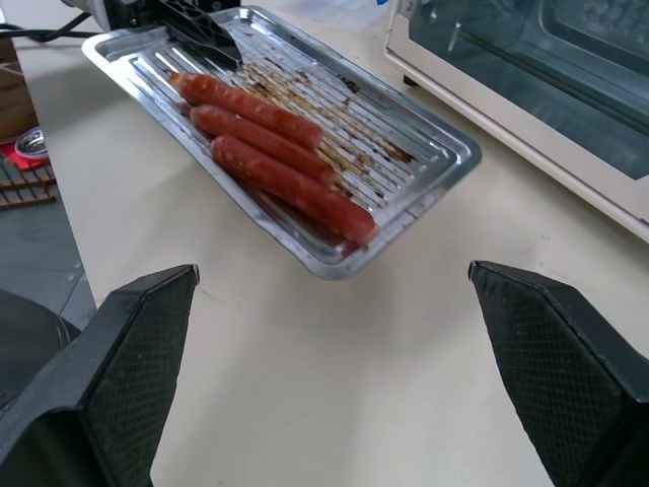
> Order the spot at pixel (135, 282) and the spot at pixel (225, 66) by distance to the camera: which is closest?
The spot at pixel (135, 282).
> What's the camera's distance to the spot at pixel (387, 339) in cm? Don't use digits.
Twenty-two centimetres.
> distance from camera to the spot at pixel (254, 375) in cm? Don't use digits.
Twenty centimetres.
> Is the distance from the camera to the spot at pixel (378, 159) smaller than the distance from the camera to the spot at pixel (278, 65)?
Yes.
